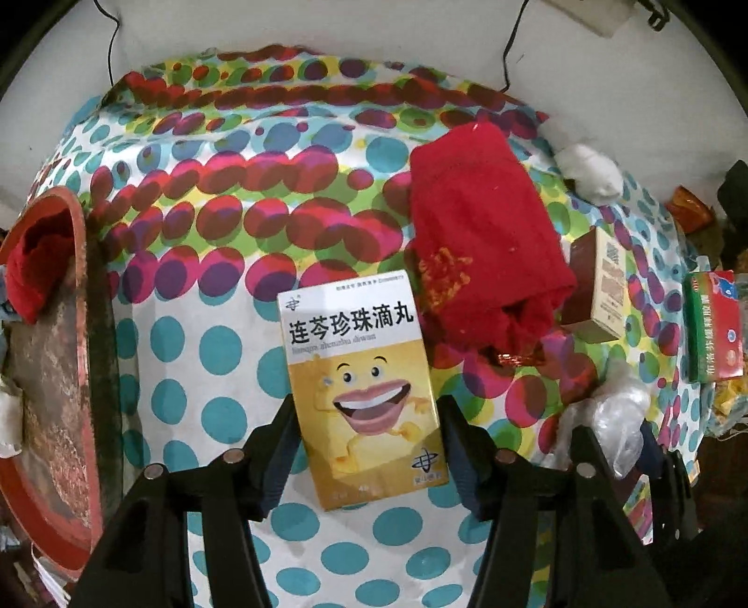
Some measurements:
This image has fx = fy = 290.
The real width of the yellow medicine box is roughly 5.0 cm.
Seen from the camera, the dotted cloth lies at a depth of 12.4 cm.
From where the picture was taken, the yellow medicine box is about 10.0 cm away.
